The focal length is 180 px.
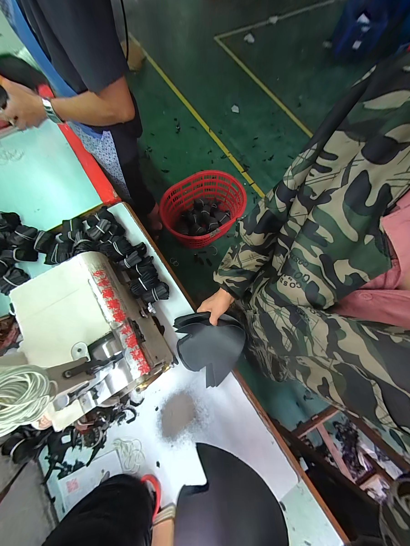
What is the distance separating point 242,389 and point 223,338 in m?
0.16

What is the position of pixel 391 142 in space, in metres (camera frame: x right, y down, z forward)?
(0.176, -0.124, 0.166)

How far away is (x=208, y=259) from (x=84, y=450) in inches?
45.72

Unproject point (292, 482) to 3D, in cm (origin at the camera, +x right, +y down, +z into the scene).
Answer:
(21.5, 51.4, 43.0)

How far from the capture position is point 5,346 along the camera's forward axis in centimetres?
48.5

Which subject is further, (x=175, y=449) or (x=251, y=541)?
(x=175, y=449)

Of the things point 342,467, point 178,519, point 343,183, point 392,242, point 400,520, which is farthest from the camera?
point 342,467

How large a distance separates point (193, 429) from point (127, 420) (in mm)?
178

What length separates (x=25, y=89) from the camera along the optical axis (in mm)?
475

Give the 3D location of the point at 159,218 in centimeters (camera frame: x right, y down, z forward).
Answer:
(-33.6, -40.3, 130.0)

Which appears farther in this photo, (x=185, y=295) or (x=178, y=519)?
(x=185, y=295)

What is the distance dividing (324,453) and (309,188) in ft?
5.22

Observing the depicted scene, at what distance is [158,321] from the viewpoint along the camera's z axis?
54.7 centimetres

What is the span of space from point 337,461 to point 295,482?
81.4 centimetres

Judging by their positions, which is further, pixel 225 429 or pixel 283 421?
pixel 283 421

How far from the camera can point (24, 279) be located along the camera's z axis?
0.56 meters

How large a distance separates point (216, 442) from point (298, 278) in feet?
1.58

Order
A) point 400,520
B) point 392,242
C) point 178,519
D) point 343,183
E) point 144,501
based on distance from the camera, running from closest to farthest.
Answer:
point 392,242 < point 343,183 < point 400,520 < point 178,519 < point 144,501

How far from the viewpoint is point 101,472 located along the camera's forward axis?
1.450 ft

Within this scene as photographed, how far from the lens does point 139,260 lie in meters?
0.54

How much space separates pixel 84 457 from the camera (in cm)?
45.0

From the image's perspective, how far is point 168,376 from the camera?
0.50 m

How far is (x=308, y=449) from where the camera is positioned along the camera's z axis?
87.0 cm
